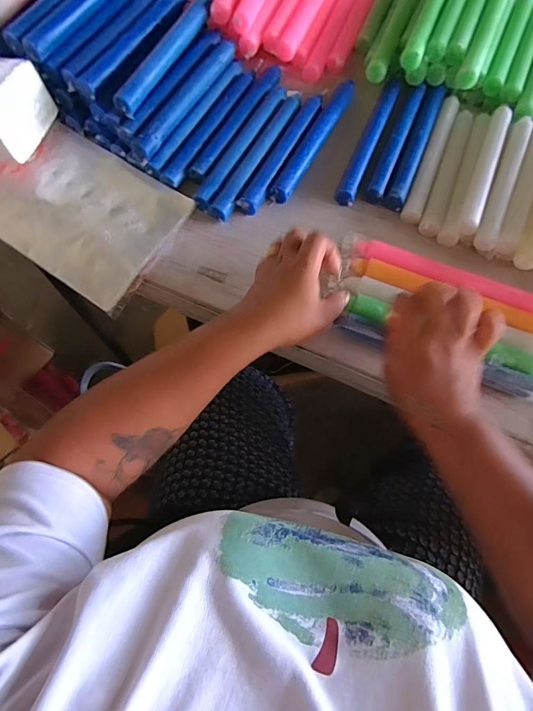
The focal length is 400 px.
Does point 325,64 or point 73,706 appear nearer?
point 73,706

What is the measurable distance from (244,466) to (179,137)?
40.0cm

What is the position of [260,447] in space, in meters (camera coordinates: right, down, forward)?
(-0.008, 0.129, 0.540)

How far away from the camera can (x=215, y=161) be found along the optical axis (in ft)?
1.536

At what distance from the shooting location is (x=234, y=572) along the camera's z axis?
228 millimetres

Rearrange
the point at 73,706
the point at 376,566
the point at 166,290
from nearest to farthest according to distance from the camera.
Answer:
the point at 73,706 < the point at 376,566 < the point at 166,290

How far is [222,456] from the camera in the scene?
1.679ft

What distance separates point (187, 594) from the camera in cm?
21.3

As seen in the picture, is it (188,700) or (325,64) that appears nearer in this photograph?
(188,700)

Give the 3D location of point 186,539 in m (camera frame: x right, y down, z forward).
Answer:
(-0.052, 0.121, 0.254)

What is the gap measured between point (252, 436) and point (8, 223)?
14.83 inches

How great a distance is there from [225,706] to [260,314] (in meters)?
0.251

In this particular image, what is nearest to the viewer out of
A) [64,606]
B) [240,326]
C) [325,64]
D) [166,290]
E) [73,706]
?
[73,706]

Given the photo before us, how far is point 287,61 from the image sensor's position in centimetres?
53.6

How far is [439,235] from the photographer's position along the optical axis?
449 millimetres

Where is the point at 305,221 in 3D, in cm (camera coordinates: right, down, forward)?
(4.5, -14.9, 46.4)

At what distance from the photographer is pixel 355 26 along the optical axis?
573 millimetres

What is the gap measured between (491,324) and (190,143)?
0.378m

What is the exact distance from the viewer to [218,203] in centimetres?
44.7

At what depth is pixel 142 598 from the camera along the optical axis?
21.1 centimetres

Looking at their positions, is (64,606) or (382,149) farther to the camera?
(382,149)

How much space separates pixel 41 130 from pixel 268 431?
45.1 cm

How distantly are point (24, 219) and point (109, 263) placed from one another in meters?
0.109
